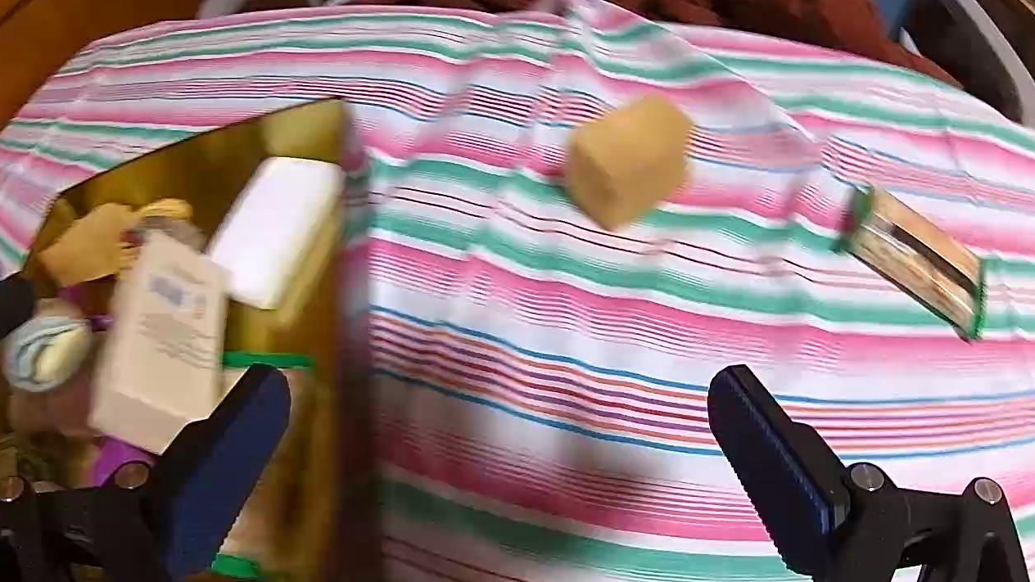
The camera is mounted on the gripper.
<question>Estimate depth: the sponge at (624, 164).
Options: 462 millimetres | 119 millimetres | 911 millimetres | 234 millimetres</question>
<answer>234 millimetres</answer>
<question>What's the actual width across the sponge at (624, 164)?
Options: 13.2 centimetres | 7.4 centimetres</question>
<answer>7.4 centimetres</answer>
